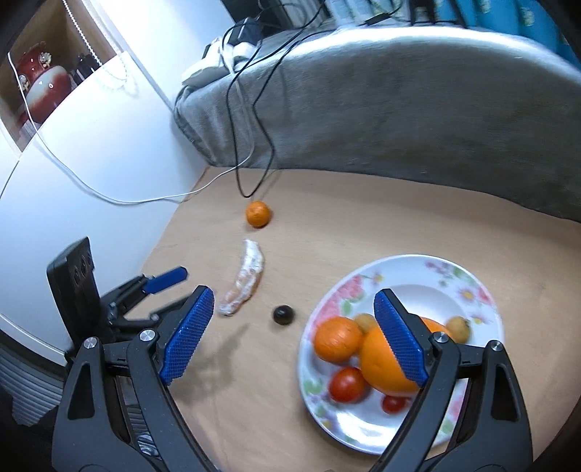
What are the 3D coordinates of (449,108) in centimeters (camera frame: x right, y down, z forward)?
(15.3, -11.9, 15.4)

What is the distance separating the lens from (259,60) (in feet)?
0.79

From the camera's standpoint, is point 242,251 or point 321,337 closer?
point 321,337

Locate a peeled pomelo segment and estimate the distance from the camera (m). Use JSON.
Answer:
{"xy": [245, 280], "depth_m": 0.262}

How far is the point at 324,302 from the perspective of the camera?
196 mm

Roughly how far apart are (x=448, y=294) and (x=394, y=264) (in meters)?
0.06

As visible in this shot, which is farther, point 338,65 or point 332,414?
point 338,65

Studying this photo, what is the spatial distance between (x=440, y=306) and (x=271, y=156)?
0.34 metres

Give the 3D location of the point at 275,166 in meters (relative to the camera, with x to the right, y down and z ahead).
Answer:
(-0.030, -0.116, 0.399)

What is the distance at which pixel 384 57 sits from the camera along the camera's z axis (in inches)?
5.89

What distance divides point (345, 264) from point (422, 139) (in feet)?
0.55

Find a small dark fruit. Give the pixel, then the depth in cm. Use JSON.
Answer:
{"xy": [284, 314], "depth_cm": 22.0}

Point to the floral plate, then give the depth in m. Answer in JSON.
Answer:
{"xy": [471, 287], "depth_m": 0.143}

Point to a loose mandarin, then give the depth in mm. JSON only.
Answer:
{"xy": [258, 214], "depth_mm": 316}

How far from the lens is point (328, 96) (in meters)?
0.22

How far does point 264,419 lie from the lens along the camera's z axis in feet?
0.54

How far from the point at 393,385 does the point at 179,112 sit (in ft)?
1.73

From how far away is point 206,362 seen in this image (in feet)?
0.75

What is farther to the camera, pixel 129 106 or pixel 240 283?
pixel 129 106

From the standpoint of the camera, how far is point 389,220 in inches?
9.79

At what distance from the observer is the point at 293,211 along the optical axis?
32.1cm
